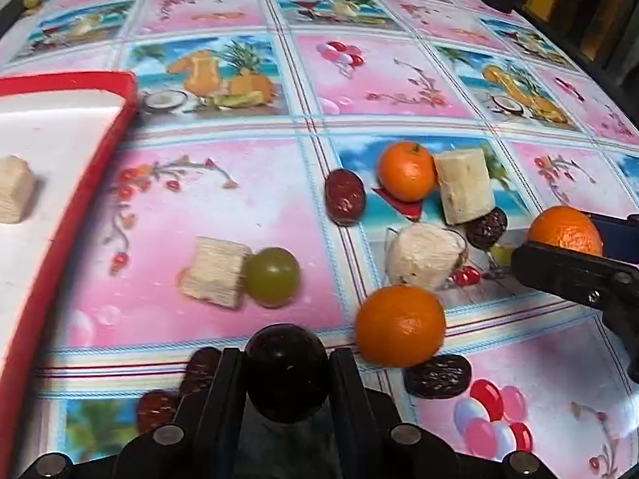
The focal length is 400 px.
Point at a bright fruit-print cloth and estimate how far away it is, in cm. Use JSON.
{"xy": [370, 73], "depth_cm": 29.5}
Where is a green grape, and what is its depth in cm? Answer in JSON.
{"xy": [272, 274], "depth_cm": 15.8}
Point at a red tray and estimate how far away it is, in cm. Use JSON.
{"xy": [74, 83], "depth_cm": 22.8}
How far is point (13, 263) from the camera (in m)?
0.168
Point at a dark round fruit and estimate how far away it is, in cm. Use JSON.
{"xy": [288, 373], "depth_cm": 10.9}
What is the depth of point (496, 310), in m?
0.180
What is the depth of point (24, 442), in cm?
12.6
